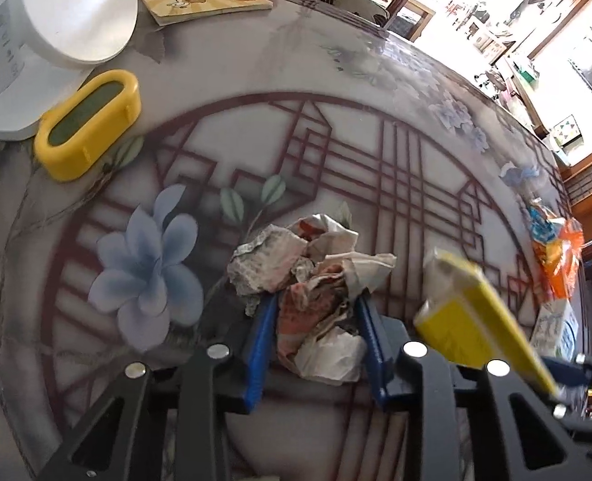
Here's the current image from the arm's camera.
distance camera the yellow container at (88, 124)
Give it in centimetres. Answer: About 12.9 centimetres.
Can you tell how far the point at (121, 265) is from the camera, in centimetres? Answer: Its depth is about 13.8 centimetres.
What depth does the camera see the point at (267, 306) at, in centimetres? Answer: The point at (267, 306) sits about 10.3 centimetres away.
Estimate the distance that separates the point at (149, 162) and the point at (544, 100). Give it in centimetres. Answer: Approximately 374.6 centimetres.
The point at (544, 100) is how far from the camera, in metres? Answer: Maybe 1.978 metres.
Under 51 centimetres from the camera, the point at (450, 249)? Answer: yes
